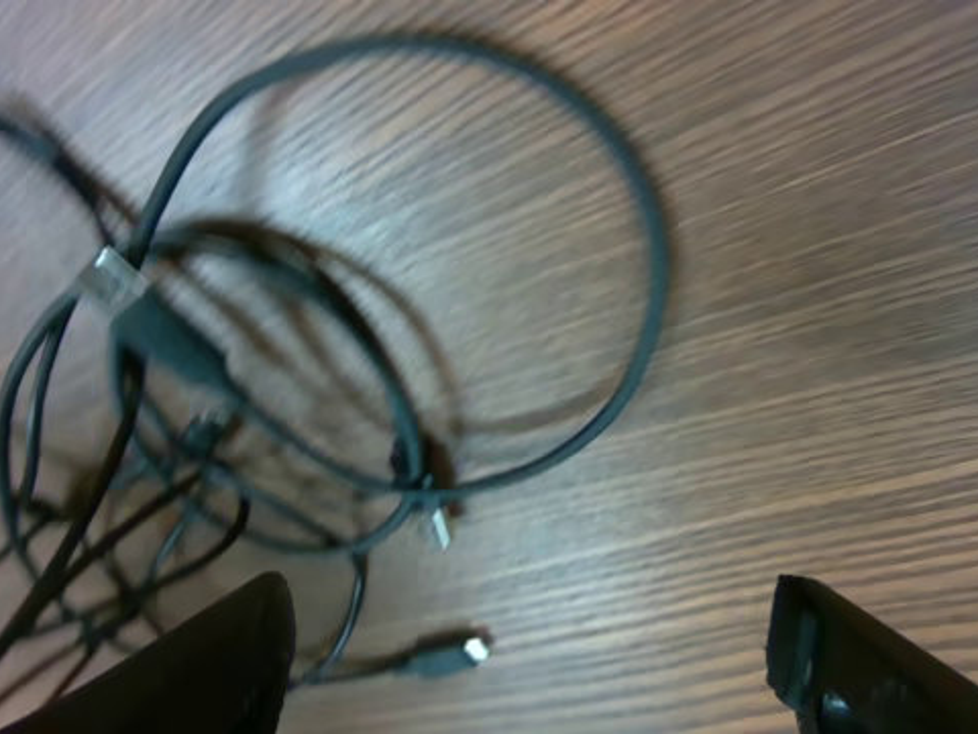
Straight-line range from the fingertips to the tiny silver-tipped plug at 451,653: 15 centimetres.
